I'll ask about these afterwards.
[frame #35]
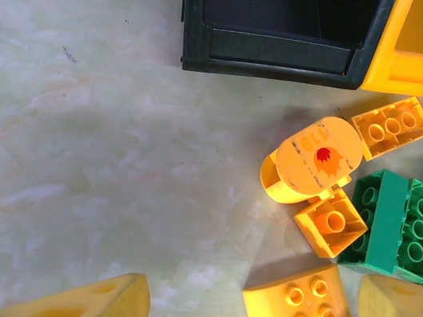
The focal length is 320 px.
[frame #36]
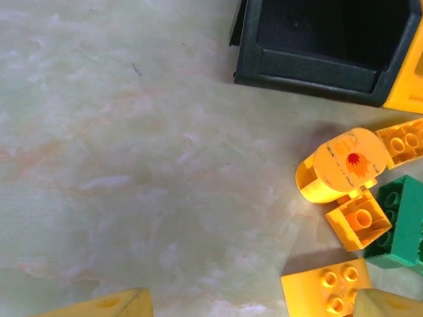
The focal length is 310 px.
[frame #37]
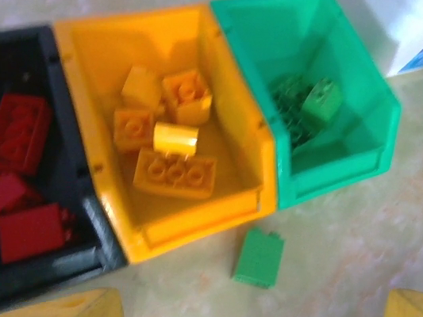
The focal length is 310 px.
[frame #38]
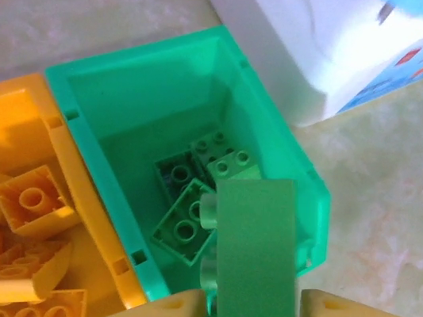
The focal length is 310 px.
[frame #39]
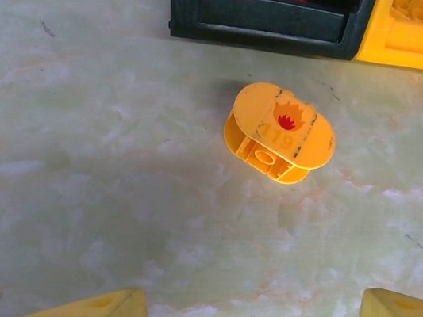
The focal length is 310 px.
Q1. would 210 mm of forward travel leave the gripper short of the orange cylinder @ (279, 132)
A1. no

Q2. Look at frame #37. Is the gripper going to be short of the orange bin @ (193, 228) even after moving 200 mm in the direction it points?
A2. no

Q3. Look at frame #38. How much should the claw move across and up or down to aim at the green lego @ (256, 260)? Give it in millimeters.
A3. right by 1 mm, then up by 23 mm

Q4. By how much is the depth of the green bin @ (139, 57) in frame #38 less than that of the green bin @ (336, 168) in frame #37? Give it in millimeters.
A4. 72 mm

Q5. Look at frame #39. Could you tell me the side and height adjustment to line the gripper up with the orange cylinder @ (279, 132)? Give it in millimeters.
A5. right by 13 mm, then up by 15 mm

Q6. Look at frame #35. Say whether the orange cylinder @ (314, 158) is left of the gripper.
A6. no

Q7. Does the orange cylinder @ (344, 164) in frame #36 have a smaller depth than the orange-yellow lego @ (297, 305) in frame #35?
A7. no

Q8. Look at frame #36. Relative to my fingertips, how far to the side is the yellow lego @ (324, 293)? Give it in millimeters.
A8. right by 45 mm

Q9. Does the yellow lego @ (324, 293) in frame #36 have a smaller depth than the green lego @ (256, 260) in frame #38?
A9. no

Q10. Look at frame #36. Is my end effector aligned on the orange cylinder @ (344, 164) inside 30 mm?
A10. no

